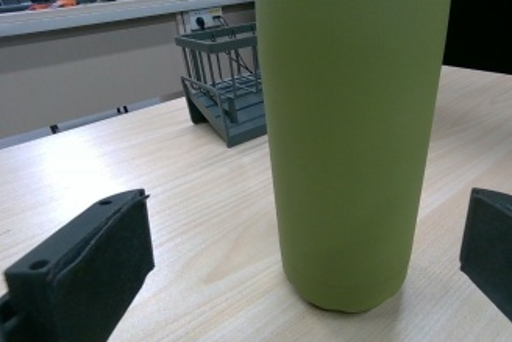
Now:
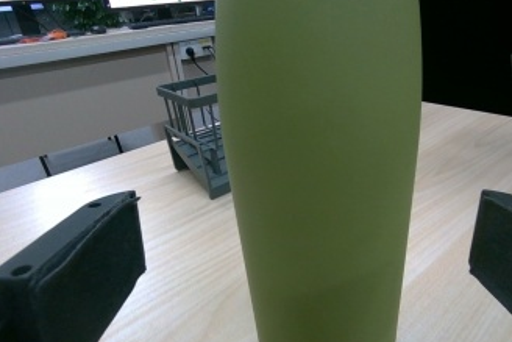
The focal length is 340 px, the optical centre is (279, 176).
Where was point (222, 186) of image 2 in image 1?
[239, 135]
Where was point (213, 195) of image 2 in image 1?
[230, 144]
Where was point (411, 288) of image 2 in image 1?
[425, 220]
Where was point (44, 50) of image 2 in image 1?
[53, 17]
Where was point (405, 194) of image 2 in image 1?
[431, 88]
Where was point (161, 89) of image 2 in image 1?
[180, 38]
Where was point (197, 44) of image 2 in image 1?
[207, 14]
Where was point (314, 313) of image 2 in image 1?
[340, 207]
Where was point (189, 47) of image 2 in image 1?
[199, 17]
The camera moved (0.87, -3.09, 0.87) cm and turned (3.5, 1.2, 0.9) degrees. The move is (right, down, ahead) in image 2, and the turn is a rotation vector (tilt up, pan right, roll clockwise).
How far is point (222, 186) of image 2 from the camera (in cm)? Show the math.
Same point in image 1: (239, 135)
Lens distortion: small
Corrected for the turn = (239, 135) rotated by (-3.5, -1.2, -0.9) degrees = (232, 157)
Disparity in y = 157 - 186 = -29 px
Pixels from centre = 157 - 176 = -19 px
Depth = (focal length * move down - pixels from centre * move ahead) / disparity = (340 * (-3.09) - (-19) * 0.87) / (-29) = (-1050.6 - (-16.53)) / (-29) = -1034.07 / (-29) = 35.7 cm
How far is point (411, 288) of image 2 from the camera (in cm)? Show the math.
Same point in image 1: (425, 220)
Lens distortion: small
Corrected for the turn = (425, 220) rotated by (-3.5, -1.2, -0.9) degrees = (419, 239)
Disparity in y = 239 - 288 = -49 px
Pixels from centre = 239 - 176 = 63 px
Depth = (focal length * move down - pixels from centre * move ahead) / disparity = (340 * (-3.09) - 63 * 0.87) / (-49) = (-1050.6 - 54.81) / (-49) = -1105.41 / (-49) = 22.6 cm
